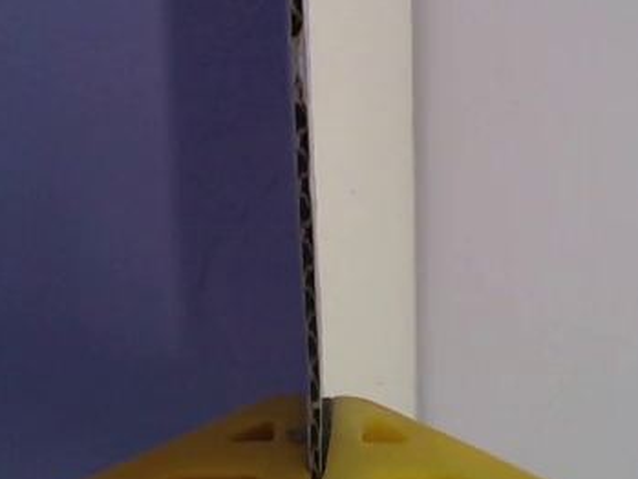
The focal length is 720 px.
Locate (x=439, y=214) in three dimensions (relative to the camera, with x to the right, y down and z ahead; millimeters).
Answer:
(87, -19, 519)

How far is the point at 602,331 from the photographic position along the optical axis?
476 millimetres

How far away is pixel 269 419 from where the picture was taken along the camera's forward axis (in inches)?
3.41

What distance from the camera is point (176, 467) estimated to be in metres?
0.076

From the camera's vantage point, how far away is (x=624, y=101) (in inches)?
17.23

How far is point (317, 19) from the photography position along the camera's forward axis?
0.367m

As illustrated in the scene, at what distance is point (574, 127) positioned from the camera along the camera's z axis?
17.97 inches

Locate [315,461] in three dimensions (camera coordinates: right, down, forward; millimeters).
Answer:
(0, 23, 76)

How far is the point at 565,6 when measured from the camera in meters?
0.446

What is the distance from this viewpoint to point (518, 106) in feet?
1.554

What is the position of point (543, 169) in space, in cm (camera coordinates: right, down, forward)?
(14.9, -4.7, 47.2)

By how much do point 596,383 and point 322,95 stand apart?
275mm

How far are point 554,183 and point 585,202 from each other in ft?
0.075

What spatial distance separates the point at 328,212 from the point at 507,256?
165mm

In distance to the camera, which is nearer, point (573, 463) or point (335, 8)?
point (335, 8)

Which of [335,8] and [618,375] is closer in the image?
[335,8]

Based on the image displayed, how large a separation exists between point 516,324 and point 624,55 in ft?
0.637

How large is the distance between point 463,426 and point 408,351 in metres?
0.071

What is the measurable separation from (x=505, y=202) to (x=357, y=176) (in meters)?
0.124

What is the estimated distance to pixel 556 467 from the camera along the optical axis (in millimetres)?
517
